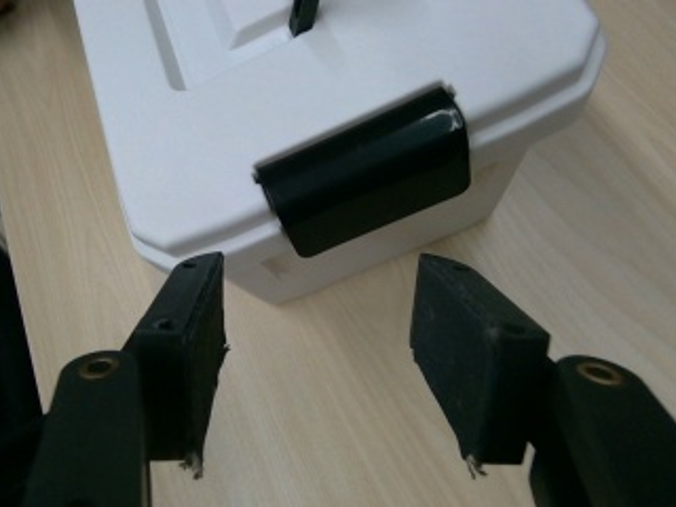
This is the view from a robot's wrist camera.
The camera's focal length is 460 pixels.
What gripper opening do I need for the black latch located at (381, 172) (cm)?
I'd put it at 3.6 cm.
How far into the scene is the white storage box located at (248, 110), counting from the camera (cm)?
Roughly 16.6 cm.
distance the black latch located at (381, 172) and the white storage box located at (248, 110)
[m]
Looks like 0.053 m.
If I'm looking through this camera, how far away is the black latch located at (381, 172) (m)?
Depth: 0.149 m.
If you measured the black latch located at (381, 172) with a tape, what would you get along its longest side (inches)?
It's 2.5 in long.
